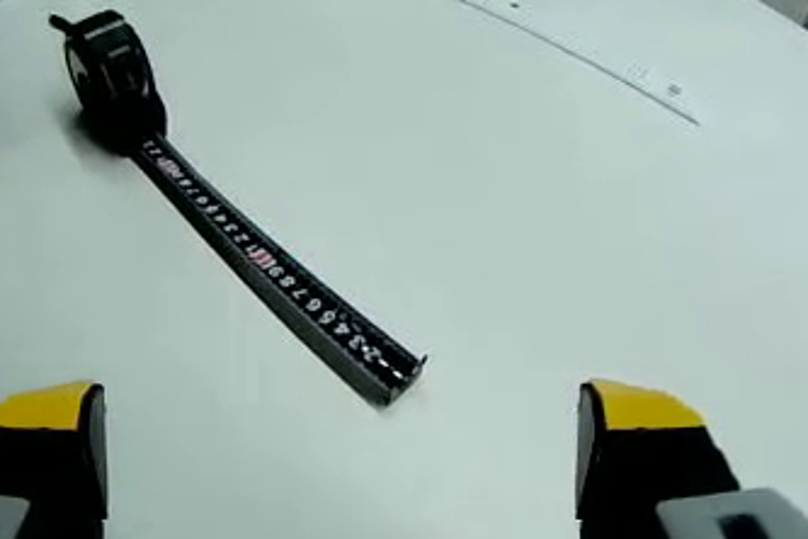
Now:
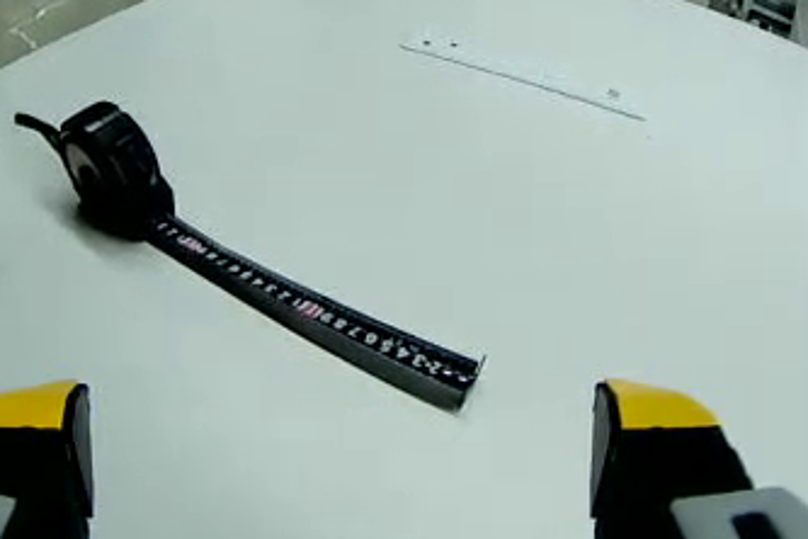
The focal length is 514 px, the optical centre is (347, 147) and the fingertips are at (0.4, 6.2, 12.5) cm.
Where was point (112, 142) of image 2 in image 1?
[106, 51]
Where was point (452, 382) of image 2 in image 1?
[385, 375]
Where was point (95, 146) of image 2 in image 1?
[89, 53]
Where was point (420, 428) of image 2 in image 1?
[338, 416]
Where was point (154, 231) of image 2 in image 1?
[139, 148]
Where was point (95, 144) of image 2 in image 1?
[90, 51]
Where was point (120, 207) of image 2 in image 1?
[112, 119]
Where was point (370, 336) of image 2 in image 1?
[313, 302]
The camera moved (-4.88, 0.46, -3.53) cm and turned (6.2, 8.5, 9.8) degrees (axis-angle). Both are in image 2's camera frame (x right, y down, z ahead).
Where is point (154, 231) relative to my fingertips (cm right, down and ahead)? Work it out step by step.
In image 1: (139, 148)
Lens distortion: small
Corrected for the turn = (139, 148) rotated by (-6.2, -8.5, -9.8) degrees = (50, 251)
Parallax in x = 50 − 154 = -104 px
Pixels from centre = 50 − 347 = -297 px
Depth = (focal length × move right − pixels from centre × move ahead) / parallax = (514 × (-4.88) − (-297) × (-3.53)) / (-104) = (-2508.32 − 1048.41) / (-104) = -3556.73 / (-104) = 34.2 cm
Right of the camera ≈ -13.7 cm
Down from the camera ≈ 5.9 cm
From the fingertips = (right, down, depth) − fingertips = (-13.7, 5.9, 34.2) − (0.4, 6.2, 12.5) = (-14.1, -0.3, 21.7) cm
Between the fingers? no
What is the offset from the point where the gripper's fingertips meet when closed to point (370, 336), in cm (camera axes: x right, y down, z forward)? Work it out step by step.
In image 1: (313, 302)
Lens distortion: small
Corrected for the turn = (313, 302) rotated by (-6.2, -8.5, -9.8) degrees = (266, 379)
Parallax in x = 266 − 370 = -104 px
Pixels from centre = 266 − 347 = -81 px
Depth = (focal length × move right − pixels from centre × move ahead) / parallax = (514 × (-4.88) − (-81) × (-3.53)) / (-104) = (-2508.32 − 285.93) / (-104) = -2794.25 / (-104) = 26.9 cm
Right of the camera ≈ 1.3 cm
Down from the camera ≈ 10.4 cm
From the fingertips = (right, down, depth) − fingertips = (1.3, 10.4, 26.9) − (0.4, 6.2, 12.5) = (0.9, 4.2, 14.4) cm
Between the fingers? no
